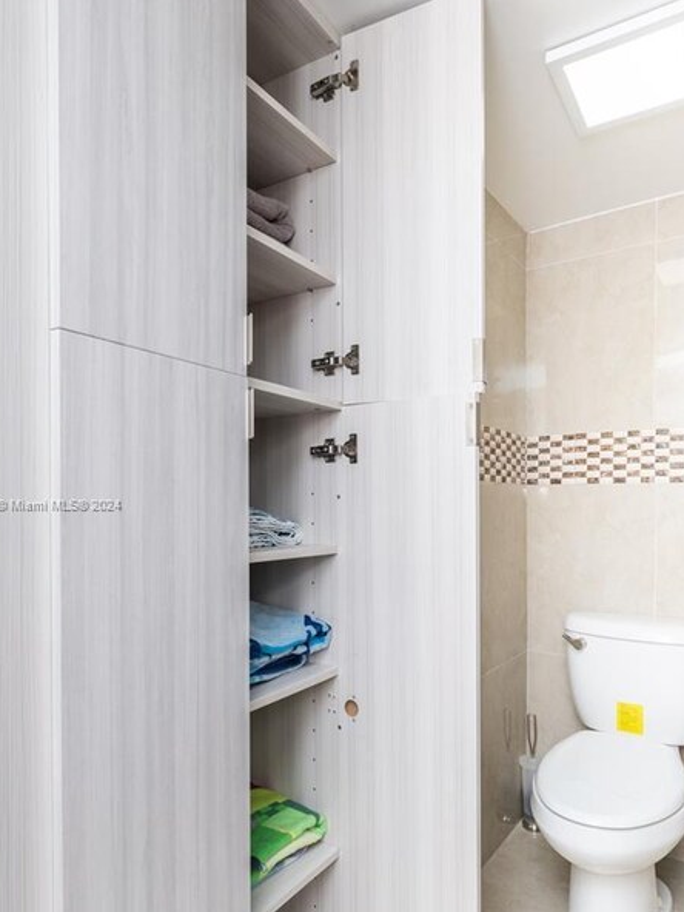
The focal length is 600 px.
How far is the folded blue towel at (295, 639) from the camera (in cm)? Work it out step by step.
Opposite edges: (255, 602), (255, 686)
Physical size ~ 17.8 cm
Apparent size = 686 - 602 = 84 px
Distance = focal length * physical size / apparent size = 600 * 17.8 / 84 = 127.1 cm
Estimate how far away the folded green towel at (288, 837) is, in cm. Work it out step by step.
Opposite edges: (254, 788), (254, 886)
Physical size ~ 21.0 cm
Apparent size = 886 - 788 = 98 px
Distance = focal length * physical size / apparent size = 600 * 21.0 / 98 = 128.6 cm
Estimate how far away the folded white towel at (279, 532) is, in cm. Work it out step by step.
Opposite edges: (248, 531), (302, 531)
Physical size ~ 11.7 cm
Apparent size = 302 - 248 = 54 px
Distance = focal length * physical size / apparent size = 600 * 11.7 / 54 = 130.0 cm
